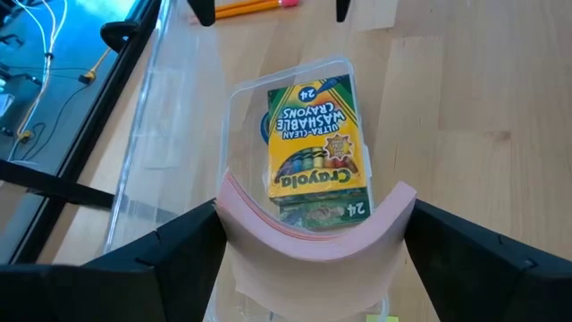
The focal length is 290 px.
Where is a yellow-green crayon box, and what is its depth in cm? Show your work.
Location: (316, 168)
Endpoints: (268, 144), (359, 136)
Apparent span = sqrt((359 - 268)^2 + (144 - 136)^2) = 91 px
True span: about 7.0 cm
Depth = focal length * true span / apparent span = 290 * 7.0 / 91 = 22.3 cm
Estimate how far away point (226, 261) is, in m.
0.249
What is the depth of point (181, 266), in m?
0.072
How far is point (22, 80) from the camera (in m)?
1.825
